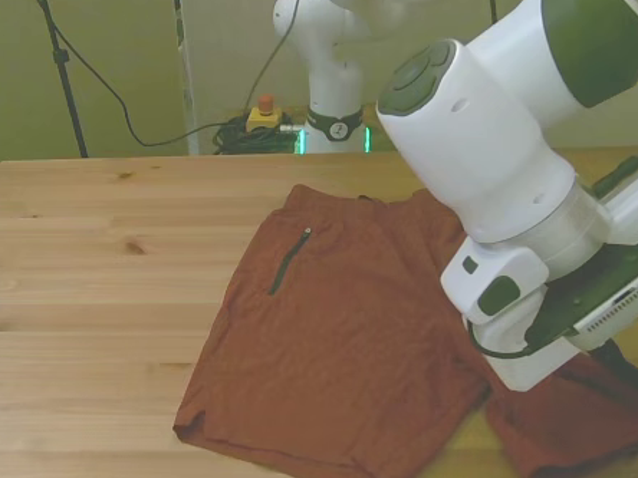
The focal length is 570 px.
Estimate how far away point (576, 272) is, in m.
0.405
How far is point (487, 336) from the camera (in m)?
0.426
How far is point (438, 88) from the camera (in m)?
0.371
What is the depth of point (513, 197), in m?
0.384
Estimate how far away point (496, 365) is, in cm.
43.5
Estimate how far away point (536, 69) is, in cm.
41.4
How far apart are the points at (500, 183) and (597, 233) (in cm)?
8.0
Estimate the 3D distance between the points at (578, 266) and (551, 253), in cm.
3.4
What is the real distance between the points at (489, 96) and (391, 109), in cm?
6.3
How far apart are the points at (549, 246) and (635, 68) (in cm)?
14.7
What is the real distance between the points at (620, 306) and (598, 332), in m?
0.025
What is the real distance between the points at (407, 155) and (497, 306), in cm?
12.9
